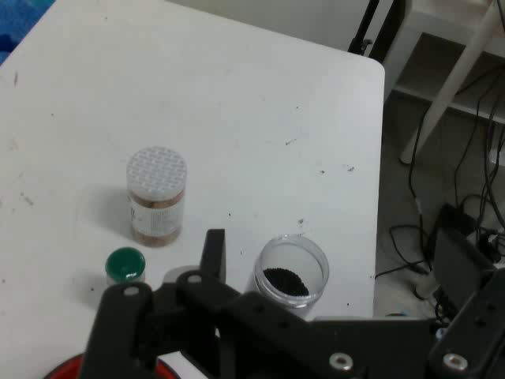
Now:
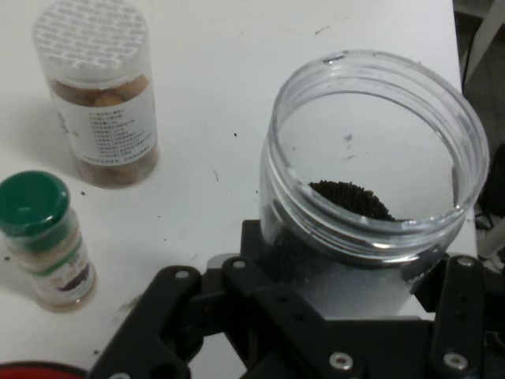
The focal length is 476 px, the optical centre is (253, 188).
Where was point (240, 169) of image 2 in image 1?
[231, 238]
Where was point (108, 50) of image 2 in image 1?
[166, 182]
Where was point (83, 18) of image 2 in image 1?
[152, 161]
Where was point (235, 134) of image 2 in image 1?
[229, 214]
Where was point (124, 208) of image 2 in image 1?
[160, 261]
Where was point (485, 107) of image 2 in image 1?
[434, 171]
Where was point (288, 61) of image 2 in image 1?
[266, 164]
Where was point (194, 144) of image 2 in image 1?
[203, 220]
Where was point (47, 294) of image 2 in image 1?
hidden
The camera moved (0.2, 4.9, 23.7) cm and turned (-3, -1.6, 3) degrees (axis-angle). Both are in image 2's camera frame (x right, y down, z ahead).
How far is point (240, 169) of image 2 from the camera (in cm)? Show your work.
Match in image 1: (231, 238)
Lens distortion: small
Without the rotation = (231, 238) rotated by (3, 1.6, -3) degrees = (246, 214)
Parallax in y = 214 - 169 = 45 px
Pixels from centre = 214 - 188 = 26 px
Depth = (focal length * move down - pixels from centre * move ahead) / parallax = (476 * 4.9 - 26 * 23.7) / 45 = (2332.4 - 616.2) / 45 = 1716.2 / 45 = 38.1 cm
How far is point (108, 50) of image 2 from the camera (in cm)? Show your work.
Match in image 1: (166, 182)
Lens distortion: small
Without the rotation = (166, 182) rotated by (3, 1.6, -3) degrees = (179, 161)
Parallax in y = 161 - 50 = 111 px
Pixels from centre = 161 - 188 = -27 px
Depth = (focal length * move down - pixels from centre * move ahead) / parallax = (476 * 4.9 - (-27) * 23.7) / 111 = (2332.4 - (-639.9)) / 111 = 2972.3 / 111 = 26.8 cm
